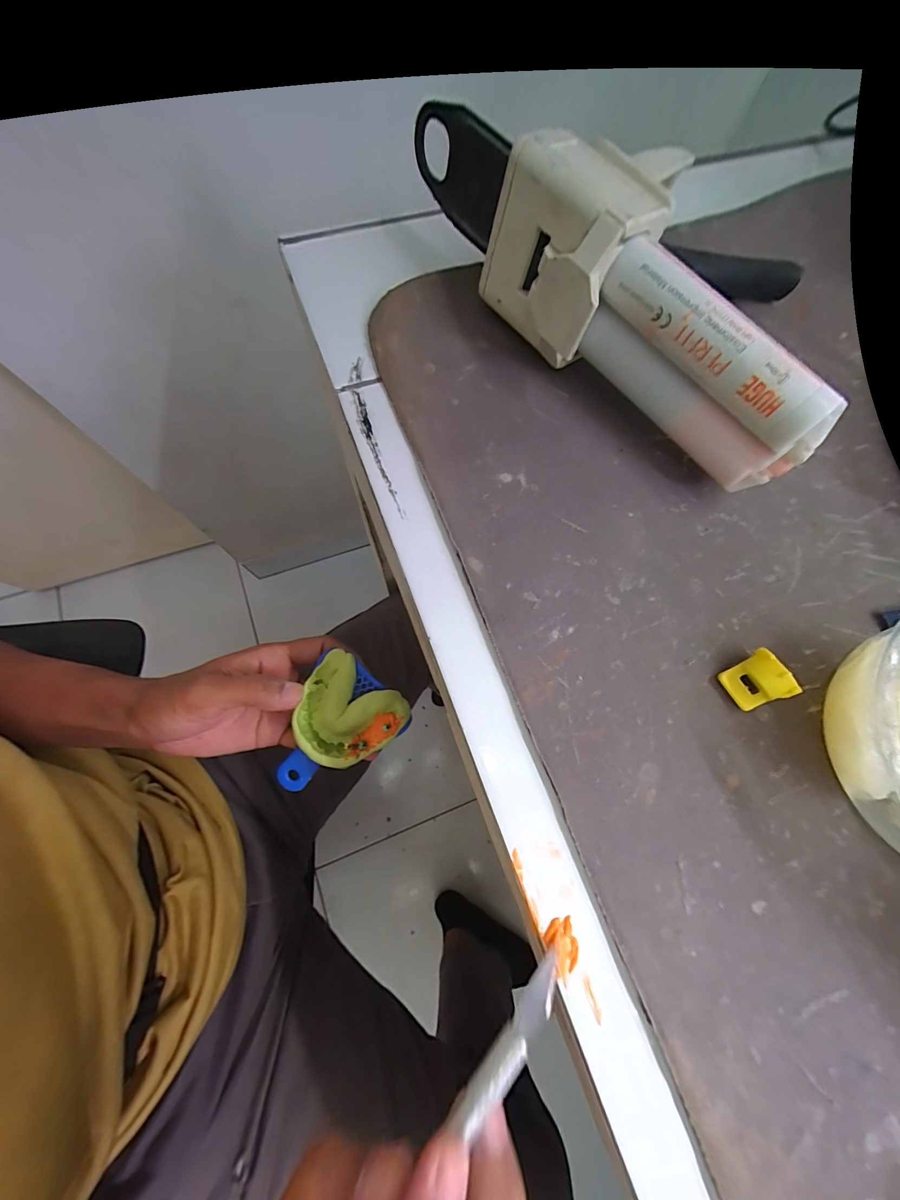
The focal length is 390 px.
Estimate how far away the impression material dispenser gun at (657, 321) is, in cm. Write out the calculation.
Edges: (421, 109), (823, 441)
Actual span ≈ 22.7 cm
Span in the image = √((823 − 421)² + (441 − 109)²) = 521 px
Depth = focal length × actual span / span in the image = 390 × 22.7 / 521 = 17.0 cm
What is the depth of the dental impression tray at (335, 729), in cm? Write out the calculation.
Edges: (374, 677), (284, 789)
Actual span ≈ 9.5 cm
Span in the image = √((374 − 284)² + (789 − 677)²) = 144 px
Depth = focal length × actual span / span in the image = 390 × 9.5 / 144 = 25.7 cm
